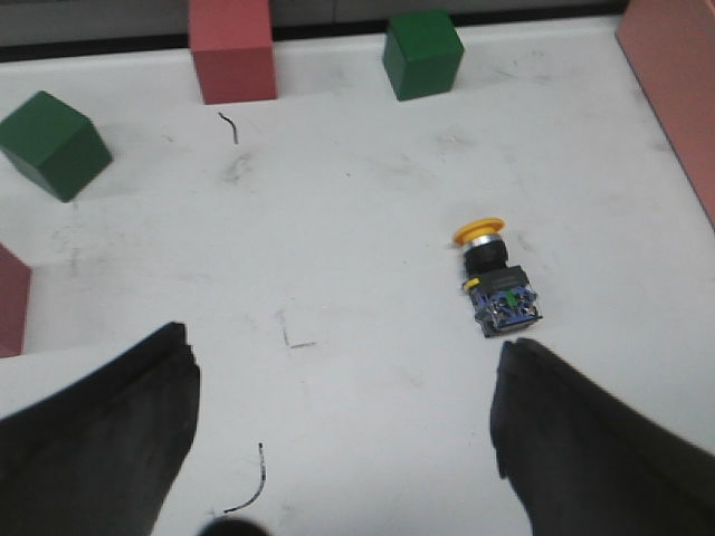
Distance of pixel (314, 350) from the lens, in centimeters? 36.7 centimeters
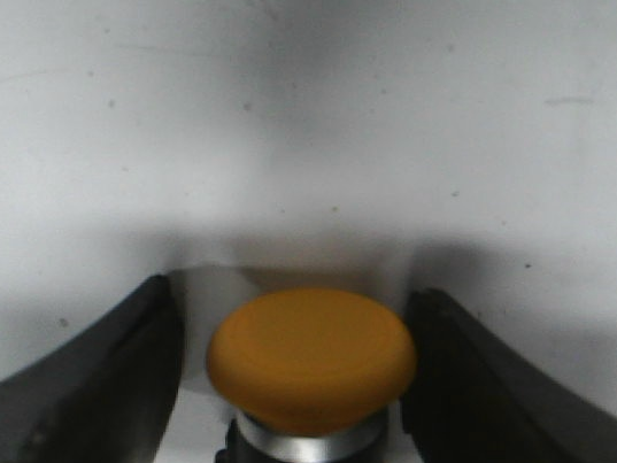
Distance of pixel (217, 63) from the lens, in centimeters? 11.0 centimeters
